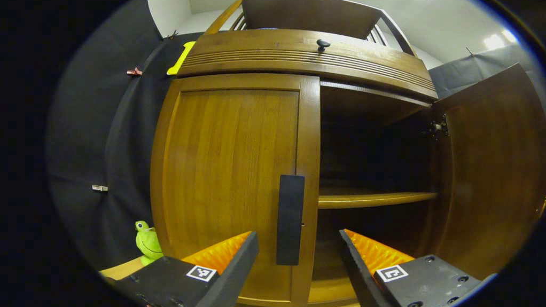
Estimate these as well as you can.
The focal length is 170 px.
Q1. Give me the range from the camera to the spot at pixel 248,133.
A1. Its depth is about 236 mm.

Q2. How do the small knob at 324,43 and the black vertical handle at 290,220 compare, which is closer to the camera?
A2. The black vertical handle.

Q3. Is the gap between the camera and the wooden shoe cabinet at 303,56 smaller than 580 mm?
A3. yes

Q4. distance camera the spot at pixel 182,242
A4. Maybe 221 mm.

